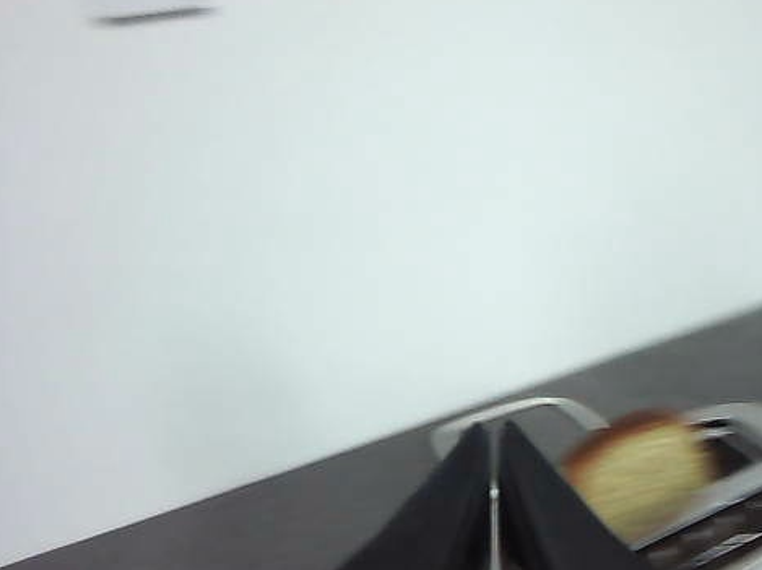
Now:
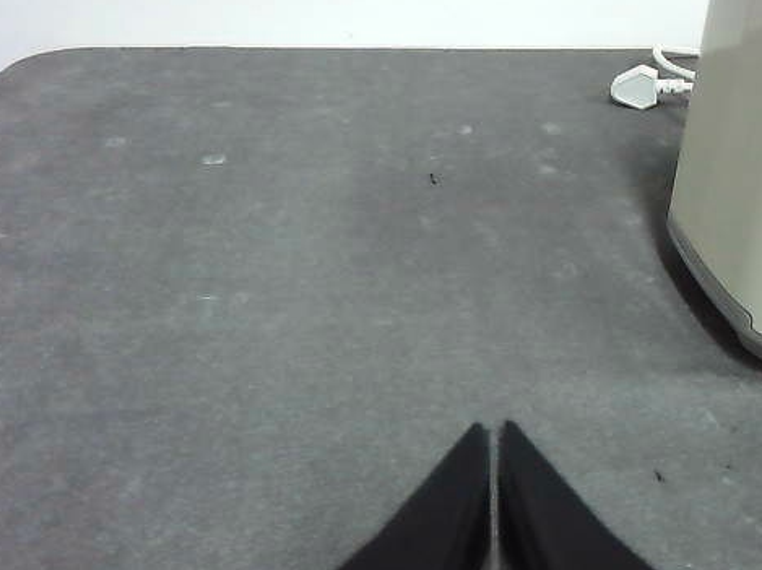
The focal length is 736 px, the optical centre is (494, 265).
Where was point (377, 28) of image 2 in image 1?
[183, 488]
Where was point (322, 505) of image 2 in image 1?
out of view
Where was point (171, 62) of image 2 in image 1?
out of view
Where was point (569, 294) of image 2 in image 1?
out of view
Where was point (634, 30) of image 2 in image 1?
[413, 410]
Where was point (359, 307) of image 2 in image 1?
out of view
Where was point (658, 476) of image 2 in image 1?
out of view
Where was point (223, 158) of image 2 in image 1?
out of view
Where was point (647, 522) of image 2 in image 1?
out of view
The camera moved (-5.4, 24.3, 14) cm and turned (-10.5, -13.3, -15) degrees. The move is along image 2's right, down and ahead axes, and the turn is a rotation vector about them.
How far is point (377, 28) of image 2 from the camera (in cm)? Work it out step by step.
Match in image 1: (183, 488)
Lens distortion: small
Without the rotation = (183, 488) rotated by (10.5, 13.3, 15) degrees = (349, 280)
Disparity in y = 280 - 28 = 252 px
Pixels from centre = 280 - 265 = 15 px
Depth = (focal length * move down - pixels from centre * move ahead) / disparity = (736 * 24.3 - 15 * 14) / 252 = (17884.8 - 210) / 252 = 17674.8 / 252 = 70.1 cm
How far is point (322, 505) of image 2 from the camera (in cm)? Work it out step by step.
Match in image 1: out of view, so can't triangulate
Depth ≈ 25.9 cm
